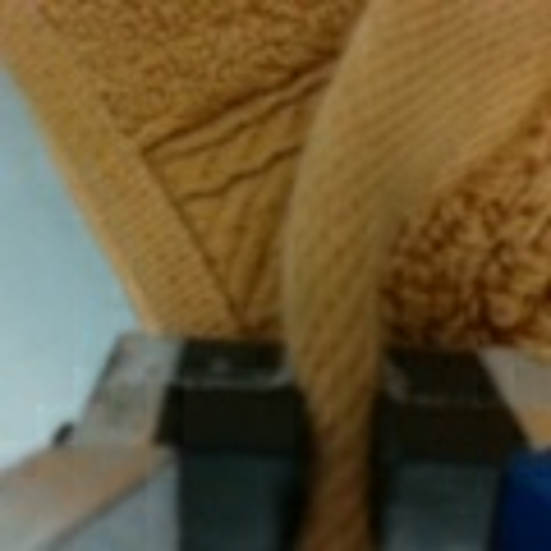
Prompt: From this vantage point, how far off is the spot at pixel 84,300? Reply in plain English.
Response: It's about 0.178 m away.

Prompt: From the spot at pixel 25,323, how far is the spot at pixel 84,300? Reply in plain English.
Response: About 0.016 m.

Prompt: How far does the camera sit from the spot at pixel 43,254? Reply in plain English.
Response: That's 0.167 m.

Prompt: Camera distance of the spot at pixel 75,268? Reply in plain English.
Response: Maybe 0.173 m.

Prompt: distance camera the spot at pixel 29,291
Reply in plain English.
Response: That's 0.172 m.

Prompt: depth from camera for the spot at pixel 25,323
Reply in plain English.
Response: Around 0.178 m.

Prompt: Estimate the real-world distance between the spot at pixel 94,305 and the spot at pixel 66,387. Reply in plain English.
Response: Looks like 0.029 m.

